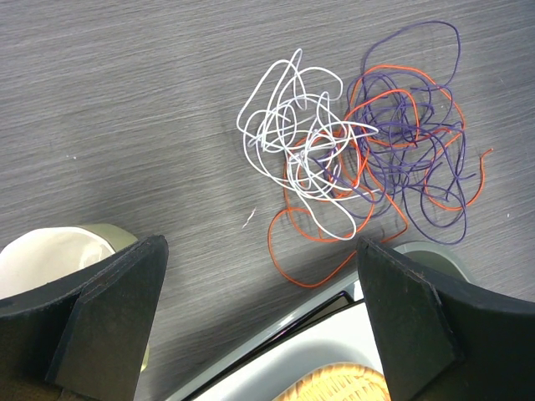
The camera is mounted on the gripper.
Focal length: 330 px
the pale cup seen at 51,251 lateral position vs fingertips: 6 inches left
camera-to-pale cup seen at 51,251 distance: 9 inches
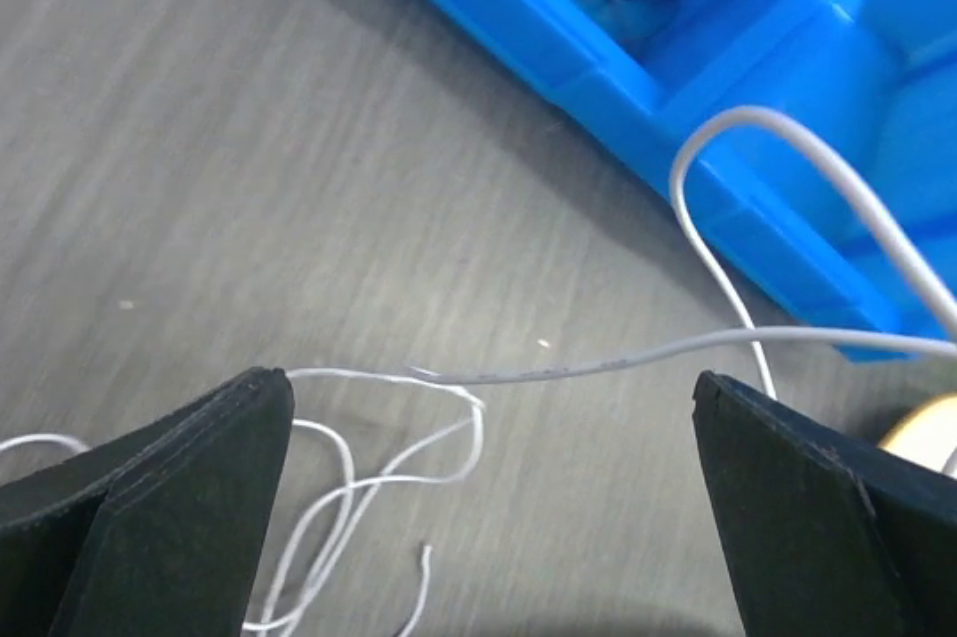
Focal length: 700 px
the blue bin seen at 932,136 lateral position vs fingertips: 9 inches right
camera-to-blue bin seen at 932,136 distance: 15 inches
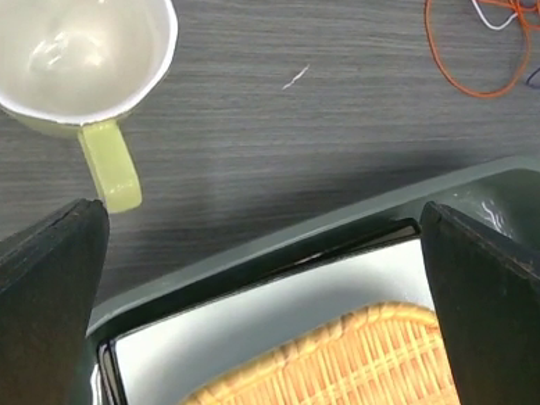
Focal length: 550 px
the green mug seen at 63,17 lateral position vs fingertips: 4 inches left
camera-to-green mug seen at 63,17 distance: 12 inches
